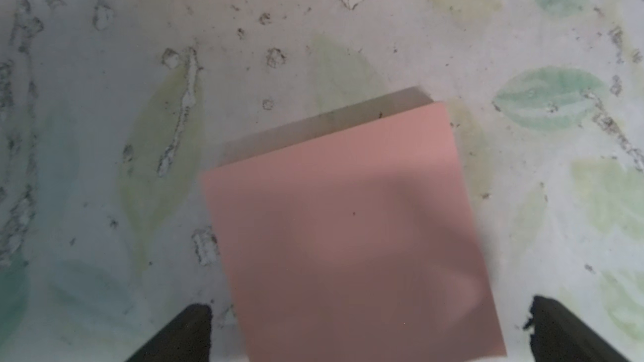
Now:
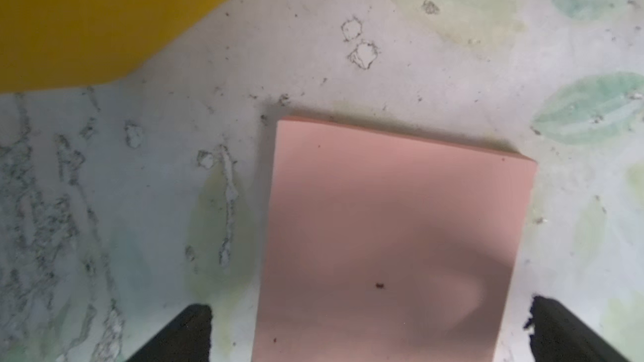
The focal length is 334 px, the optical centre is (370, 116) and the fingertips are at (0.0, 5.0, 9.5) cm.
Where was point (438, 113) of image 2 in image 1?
[409, 68]
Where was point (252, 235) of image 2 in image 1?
[199, 149]
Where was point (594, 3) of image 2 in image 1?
[565, 2]
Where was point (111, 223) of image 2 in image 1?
[51, 102]
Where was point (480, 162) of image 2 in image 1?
[438, 125]
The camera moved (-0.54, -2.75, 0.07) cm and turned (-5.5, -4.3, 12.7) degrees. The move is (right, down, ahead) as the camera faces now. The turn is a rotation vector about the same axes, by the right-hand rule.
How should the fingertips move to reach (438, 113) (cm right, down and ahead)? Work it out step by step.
In image 1: (409, 68)
Lens distortion: small
With the camera's turn undone = (409, 68) rotated by (5.5, 4.3, -12.7) degrees = (420, 24)
Parallax in y = 24 - 113 = -89 px
Pixels from centre = 24 - 116 = -92 px
Depth = (focal length * move down - pixels from centre * move ahead) / parallax = (334 * (-2.75) - (-92) * 0.07) / (-89) = (-918.5 - (-6.44)) / (-89) = -912.06 / (-89) = 10.2 cm
Right of the camera = (x - centre x) * depth / focal length = (438 - 370) * 10.2 / 334 = 2.1 cm
Down from the camera = (y - centre y) * depth / focal length = (113 - 116) * 10.2 / 334 = -0.1 cm
From the fingertips = (right, down, depth) - fingertips = (2.1, -0.1, 10.2) - (0.0, 5.0, 9.5) = (2.1, -5.1, 0.7) cm
Would the fingertips close on that exact spot? no
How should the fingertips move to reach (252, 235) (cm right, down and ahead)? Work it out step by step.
In image 1: (199, 149)
Lens distortion: small
With the camera's turn undone = (199, 149) rotated by (5.5, 4.3, -12.7) degrees = (238, 149)
Parallax in y = 149 - 235 = -86 px
Pixels from centre = 149 - 116 = 33 px
Depth = (focal length * move down - pixels from centre * move ahead) / parallax = (334 * (-2.75) - 33 * 0.07) / (-86) = (-918.5 - 2.31) / (-86) = -920.81 / (-86) = 10.7 cm
Right of the camera ~ -3.8 cm
Down from the camera ~ 3.6 cm
From the fingertips = (right, down, depth) - fingertips = (-3.8, 3.6, 10.7) - (0.0, 5.0, 9.5) = (-3.8, -1.4, 1.2) cm
Would the fingertips close on that exact spot? no
